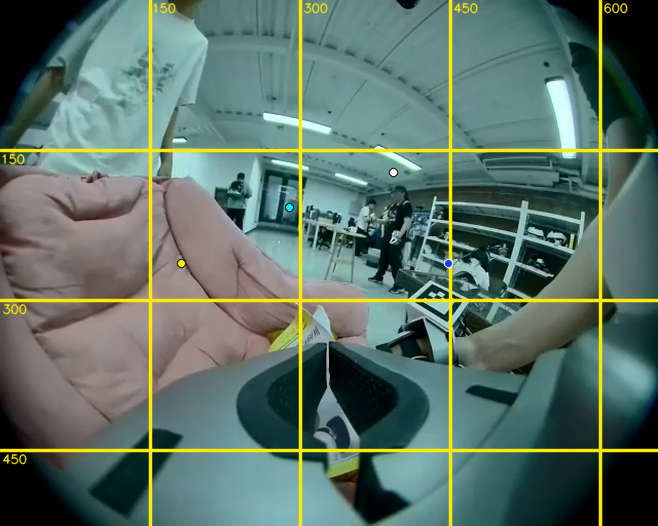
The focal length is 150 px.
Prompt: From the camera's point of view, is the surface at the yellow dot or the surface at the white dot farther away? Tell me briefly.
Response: The surface at the white dot, by depth.

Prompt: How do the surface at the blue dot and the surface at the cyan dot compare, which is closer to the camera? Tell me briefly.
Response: That would be the surface at the blue dot.

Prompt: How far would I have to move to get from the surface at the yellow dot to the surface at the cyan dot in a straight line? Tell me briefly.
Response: Somewhere around 17.9ft.

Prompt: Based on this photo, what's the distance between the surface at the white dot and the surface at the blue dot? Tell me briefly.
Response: It comes to 11.5ft.

